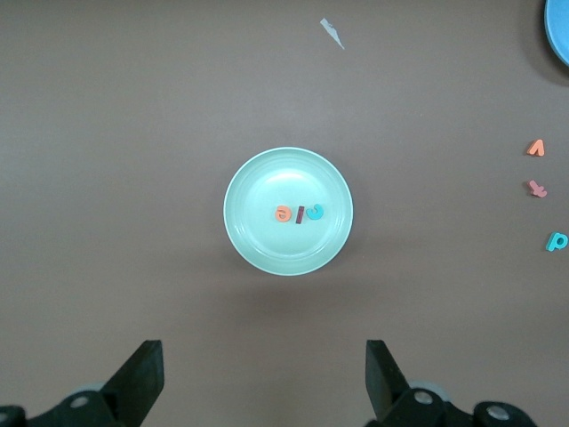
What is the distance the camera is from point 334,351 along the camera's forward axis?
0.58 m

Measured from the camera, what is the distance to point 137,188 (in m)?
0.55

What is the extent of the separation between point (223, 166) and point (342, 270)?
0.832ft

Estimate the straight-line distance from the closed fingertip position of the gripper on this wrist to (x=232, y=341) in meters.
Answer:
0.45

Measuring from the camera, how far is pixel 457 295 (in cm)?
56.3

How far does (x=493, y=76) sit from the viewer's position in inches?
20.54

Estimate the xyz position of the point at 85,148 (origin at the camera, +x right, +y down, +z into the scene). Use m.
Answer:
(-0.320, -0.110, 0.543)

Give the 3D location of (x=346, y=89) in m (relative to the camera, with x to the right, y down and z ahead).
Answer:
(0.090, -0.196, 0.527)

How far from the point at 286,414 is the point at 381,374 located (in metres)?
0.55

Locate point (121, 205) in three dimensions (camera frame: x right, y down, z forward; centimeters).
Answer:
(-26.8, -2.0, 55.3)

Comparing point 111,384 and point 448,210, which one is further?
point 448,210

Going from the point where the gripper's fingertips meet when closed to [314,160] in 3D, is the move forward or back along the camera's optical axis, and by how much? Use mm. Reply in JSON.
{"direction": "forward", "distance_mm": 359}

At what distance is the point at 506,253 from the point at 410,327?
19.7 cm

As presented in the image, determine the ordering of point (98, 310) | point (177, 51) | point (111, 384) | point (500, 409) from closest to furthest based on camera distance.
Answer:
point (500, 409)
point (111, 384)
point (177, 51)
point (98, 310)

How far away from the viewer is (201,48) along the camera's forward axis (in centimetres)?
52.2

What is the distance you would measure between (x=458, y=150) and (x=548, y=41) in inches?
8.09

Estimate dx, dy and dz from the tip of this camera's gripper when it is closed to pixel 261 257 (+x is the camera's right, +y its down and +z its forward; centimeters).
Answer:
(-3.0, 0.1, 37.8)

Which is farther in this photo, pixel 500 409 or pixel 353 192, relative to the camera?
pixel 353 192

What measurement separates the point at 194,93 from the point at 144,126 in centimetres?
9.4

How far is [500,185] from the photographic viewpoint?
54.1 cm

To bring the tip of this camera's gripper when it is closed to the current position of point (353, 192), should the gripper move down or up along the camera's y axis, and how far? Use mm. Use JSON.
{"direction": "up", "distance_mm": 101}

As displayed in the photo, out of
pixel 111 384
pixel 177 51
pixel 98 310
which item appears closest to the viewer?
pixel 111 384

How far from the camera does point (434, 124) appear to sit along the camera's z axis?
1.744 feet

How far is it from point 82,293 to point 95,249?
0.261 ft

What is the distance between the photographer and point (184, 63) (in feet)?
1.72

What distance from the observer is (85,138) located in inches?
21.30
